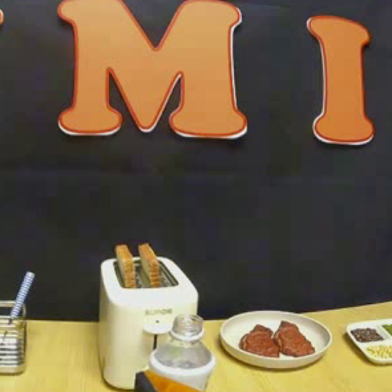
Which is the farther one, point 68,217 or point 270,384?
point 68,217

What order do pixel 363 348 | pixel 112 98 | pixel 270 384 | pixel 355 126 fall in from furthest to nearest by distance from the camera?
pixel 355 126 → pixel 112 98 → pixel 363 348 → pixel 270 384

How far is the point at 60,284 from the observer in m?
0.78

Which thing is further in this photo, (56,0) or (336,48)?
(336,48)

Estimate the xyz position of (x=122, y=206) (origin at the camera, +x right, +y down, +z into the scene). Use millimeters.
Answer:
(-132, 22, 782)

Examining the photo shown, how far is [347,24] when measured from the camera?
0.86 meters

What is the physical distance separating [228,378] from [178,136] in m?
0.47

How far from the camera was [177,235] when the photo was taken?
2.655 feet

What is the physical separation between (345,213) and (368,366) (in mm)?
369

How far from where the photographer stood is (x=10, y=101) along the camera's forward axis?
72.5 centimetres

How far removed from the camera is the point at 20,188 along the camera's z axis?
74.7 cm

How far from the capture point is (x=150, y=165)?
783mm

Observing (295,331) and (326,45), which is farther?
(326,45)

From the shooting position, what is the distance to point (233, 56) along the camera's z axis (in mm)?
804

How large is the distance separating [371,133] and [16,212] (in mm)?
758

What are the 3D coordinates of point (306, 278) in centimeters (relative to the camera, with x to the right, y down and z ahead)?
(24.2, 18.8, 88.4)

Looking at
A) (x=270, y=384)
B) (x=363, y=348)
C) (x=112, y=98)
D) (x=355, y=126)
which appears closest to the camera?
(x=270, y=384)

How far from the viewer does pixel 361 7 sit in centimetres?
87.2

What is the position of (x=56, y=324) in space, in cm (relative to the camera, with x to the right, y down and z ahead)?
(-23.8, 26.8, 72.3)

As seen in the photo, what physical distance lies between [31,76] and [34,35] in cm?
9.5

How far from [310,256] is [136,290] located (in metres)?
0.46

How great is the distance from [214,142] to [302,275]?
1.172ft

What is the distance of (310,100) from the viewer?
84.9cm
